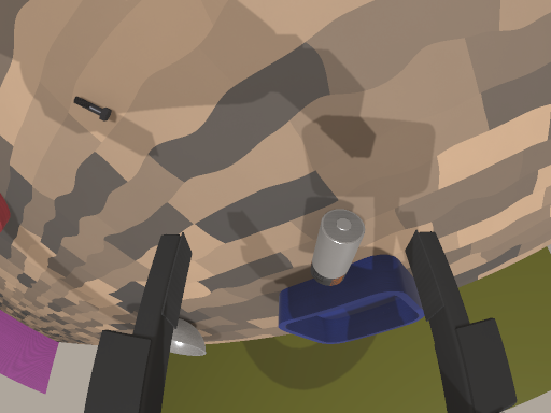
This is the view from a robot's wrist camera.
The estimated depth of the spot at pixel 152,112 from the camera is 4 in.
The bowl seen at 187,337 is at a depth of 11 in.
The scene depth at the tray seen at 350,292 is 7 in.
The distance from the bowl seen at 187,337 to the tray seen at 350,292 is 8 in.
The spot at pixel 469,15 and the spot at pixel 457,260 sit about 8 in from each other.
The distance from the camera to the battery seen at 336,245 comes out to 6 in.
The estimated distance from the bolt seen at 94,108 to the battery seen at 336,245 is 6 in.
